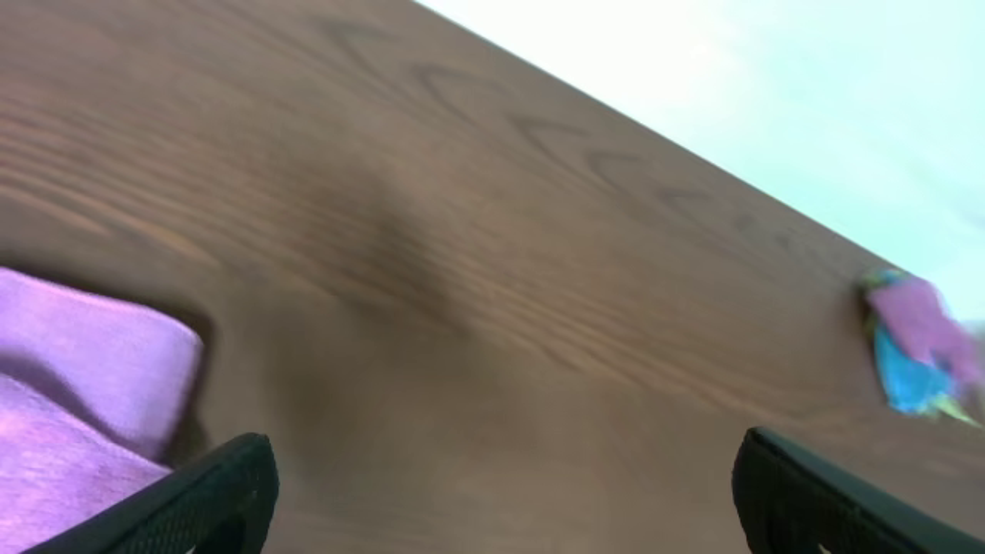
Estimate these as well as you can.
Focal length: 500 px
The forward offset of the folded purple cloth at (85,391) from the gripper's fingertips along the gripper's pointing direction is 0.099 m.
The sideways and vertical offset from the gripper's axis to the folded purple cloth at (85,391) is 0.177 m left and 0.066 m down.
